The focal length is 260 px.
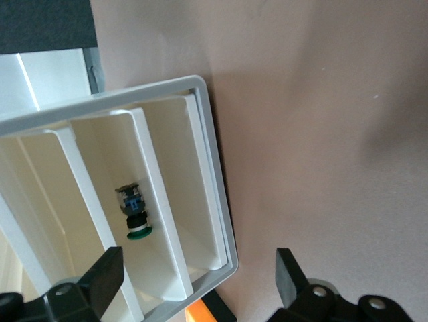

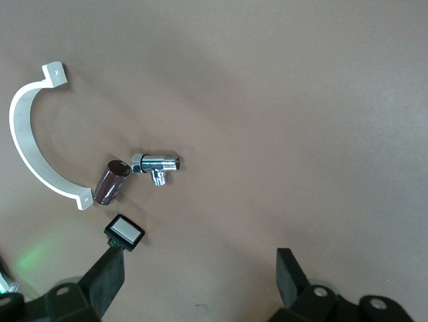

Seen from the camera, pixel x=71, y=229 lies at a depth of 432 mm.
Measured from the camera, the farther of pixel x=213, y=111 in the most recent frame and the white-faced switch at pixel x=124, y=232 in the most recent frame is the white-faced switch at pixel x=124, y=232 in the most recent frame.
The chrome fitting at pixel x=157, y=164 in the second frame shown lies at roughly 314 mm from the camera.
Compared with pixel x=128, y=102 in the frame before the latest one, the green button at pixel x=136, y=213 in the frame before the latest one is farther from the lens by 130 mm.
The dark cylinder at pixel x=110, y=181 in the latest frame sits 333 mm from the camera.
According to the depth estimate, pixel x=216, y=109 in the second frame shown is 288 mm from the camera.
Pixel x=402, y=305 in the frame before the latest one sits 192 mm from the camera.
